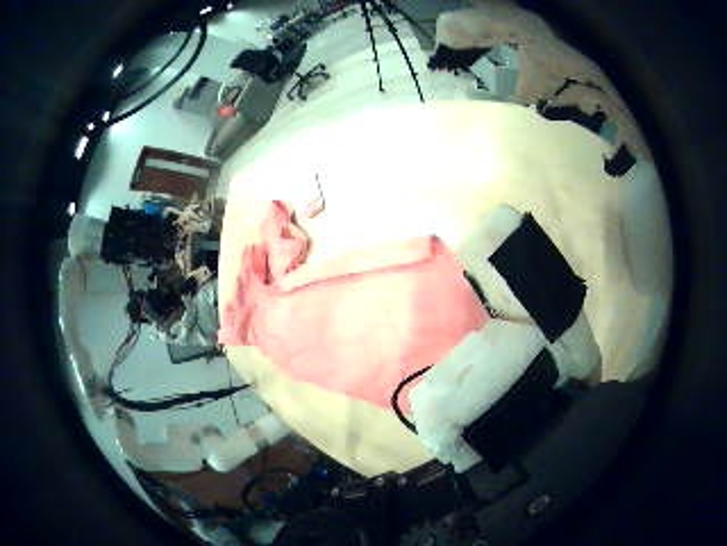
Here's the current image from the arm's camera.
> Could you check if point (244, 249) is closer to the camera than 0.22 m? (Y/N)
N
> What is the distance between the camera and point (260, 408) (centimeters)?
Roughly 136.7 cm.
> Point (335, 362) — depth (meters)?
I'd say 0.246 m.
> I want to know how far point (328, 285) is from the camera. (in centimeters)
I'd say 25.6 cm.
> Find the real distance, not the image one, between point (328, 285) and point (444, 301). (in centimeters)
Just about 16.2 cm.
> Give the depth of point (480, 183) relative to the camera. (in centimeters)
Depth: 16.2 cm.
